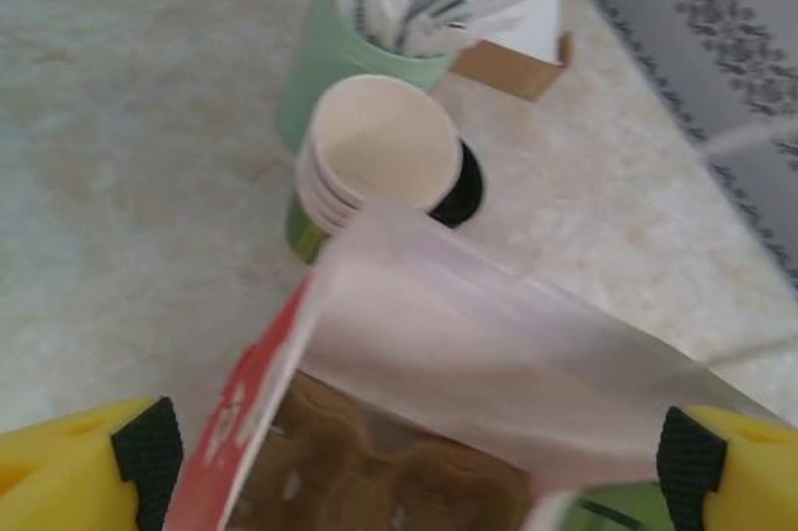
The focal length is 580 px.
which way from the green cup located at (331, 55) is the gripper in the image, left or right?
Right.
to line up with the brown pulp cup carrier located at (328, 502), should the gripper go left or right?
Left.
If the robot picked up the green cup located at (331, 55) and carried it over to the brown pulp cup carrier located at (328, 502), would it move up or down in the image?
Down.
